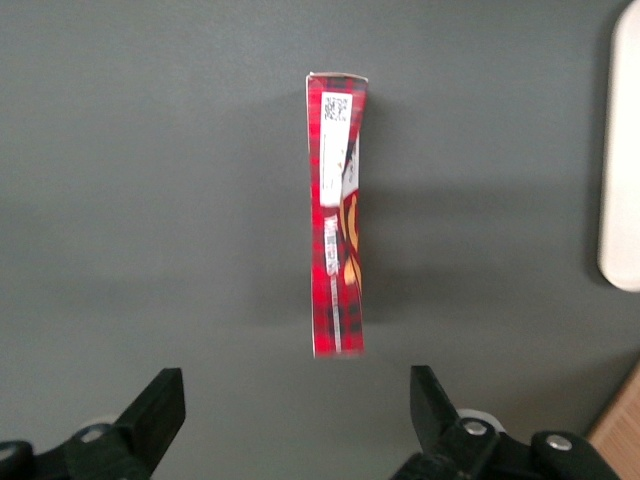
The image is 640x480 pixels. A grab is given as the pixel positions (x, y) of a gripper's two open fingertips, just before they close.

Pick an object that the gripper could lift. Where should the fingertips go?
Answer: [[299, 221], [359, 220]]

